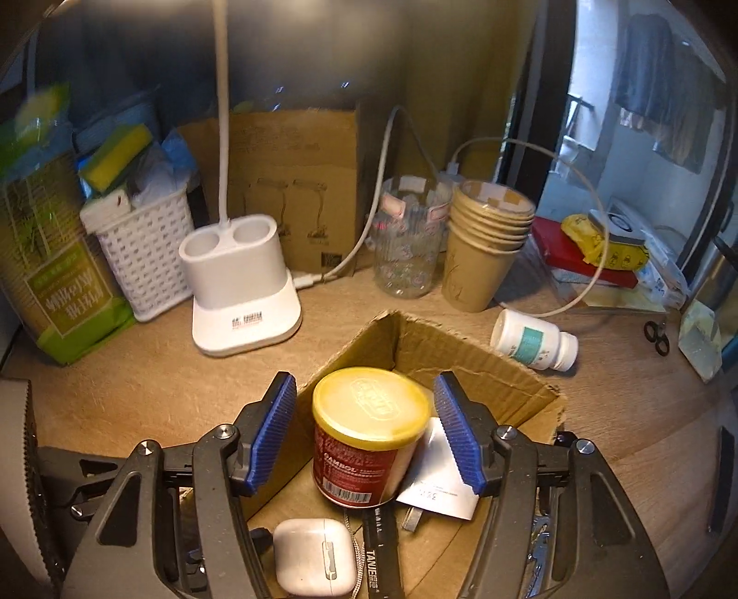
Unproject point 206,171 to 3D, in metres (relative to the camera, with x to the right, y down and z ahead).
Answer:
(-0.148, -0.123, 0.217)

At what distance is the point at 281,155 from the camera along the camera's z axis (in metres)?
0.203

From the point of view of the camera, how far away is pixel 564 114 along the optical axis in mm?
303

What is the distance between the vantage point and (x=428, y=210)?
0.205 m

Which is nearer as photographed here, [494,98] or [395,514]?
[395,514]

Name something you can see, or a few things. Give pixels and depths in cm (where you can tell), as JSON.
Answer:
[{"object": "white basket", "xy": [143, 249], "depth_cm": 19.4}, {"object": "white pill bottle", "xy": [535, 346], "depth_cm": 19.6}, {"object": "glass jar", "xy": [406, 244]}, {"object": "open cardboard box", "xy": [461, 350], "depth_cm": 16.5}, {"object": "yellow lid", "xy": [365, 443], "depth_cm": 10.4}]

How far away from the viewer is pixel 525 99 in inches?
12.66

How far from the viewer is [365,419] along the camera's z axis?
114 millimetres

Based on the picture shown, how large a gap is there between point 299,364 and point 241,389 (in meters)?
0.051

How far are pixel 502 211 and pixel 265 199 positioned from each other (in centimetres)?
20.4

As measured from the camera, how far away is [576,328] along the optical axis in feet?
0.824

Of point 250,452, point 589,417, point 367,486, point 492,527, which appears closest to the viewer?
point 492,527

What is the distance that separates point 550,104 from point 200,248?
1.703ft

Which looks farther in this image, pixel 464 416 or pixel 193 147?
pixel 193 147

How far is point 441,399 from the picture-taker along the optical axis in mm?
106

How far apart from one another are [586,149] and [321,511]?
7.621ft

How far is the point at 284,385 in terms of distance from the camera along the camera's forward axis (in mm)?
106

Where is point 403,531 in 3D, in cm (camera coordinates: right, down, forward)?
(2.4, 14.0, 13.0)
